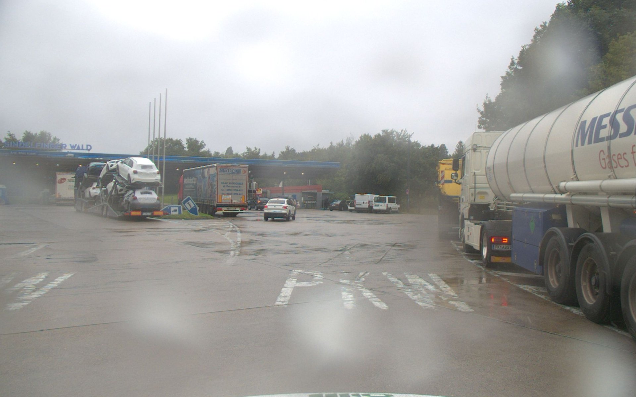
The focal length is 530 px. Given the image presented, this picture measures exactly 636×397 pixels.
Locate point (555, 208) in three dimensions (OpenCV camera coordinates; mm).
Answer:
(3981, 220, 9176)

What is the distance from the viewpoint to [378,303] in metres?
7.89

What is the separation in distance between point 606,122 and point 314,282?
5210 mm

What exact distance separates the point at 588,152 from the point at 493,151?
5734mm

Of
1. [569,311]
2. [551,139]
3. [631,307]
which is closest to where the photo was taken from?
[631,307]

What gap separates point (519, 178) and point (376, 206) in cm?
5130

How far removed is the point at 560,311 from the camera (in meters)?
7.53

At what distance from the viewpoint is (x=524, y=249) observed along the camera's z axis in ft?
34.0

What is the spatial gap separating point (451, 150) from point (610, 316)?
15064 mm

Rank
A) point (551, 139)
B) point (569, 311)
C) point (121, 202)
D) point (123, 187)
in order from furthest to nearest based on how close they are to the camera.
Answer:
point (123, 187)
point (121, 202)
point (551, 139)
point (569, 311)

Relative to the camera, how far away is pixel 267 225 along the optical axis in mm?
42614

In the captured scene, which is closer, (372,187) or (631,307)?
(631,307)

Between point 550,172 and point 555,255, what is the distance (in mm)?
1559

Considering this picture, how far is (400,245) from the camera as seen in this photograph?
57.8 feet

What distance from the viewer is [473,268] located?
40.4 ft

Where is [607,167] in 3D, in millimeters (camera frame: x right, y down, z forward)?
(3828, -356, 7212)

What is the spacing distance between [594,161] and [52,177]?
232ft

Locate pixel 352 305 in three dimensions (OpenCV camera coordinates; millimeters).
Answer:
(426, 1502, 7656)

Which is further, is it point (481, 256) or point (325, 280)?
point (481, 256)

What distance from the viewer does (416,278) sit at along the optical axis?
10247 millimetres

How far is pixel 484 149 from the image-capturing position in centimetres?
1556

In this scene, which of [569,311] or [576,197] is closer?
[569,311]

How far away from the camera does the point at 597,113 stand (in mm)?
7683
